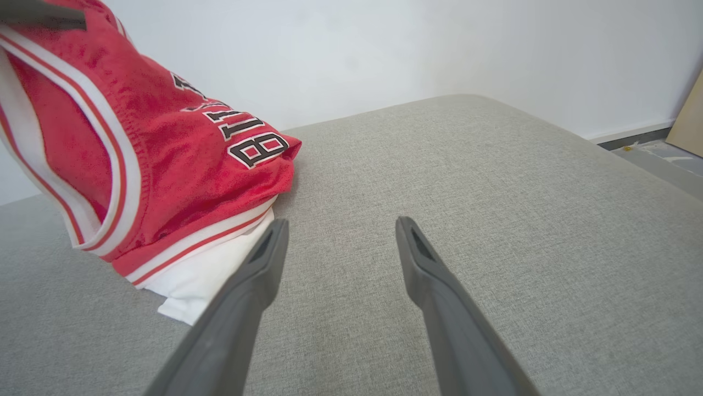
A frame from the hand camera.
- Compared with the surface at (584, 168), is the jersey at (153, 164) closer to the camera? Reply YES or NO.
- YES.
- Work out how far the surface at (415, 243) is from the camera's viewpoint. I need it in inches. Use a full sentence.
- The depth of the surface at (415, 243) is 4 inches.
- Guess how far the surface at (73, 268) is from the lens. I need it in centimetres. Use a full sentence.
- The surface at (73, 268) is at a depth of 24 centimetres.
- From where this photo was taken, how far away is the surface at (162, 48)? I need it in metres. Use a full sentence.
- Along the camera's viewing axis, the surface at (162, 48) is 0.50 metres out.
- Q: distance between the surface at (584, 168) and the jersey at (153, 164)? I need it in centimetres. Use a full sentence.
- Going straight from the surface at (584, 168) to the jersey at (153, 164) covers 36 centimetres.
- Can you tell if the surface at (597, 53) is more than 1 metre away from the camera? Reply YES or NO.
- NO.
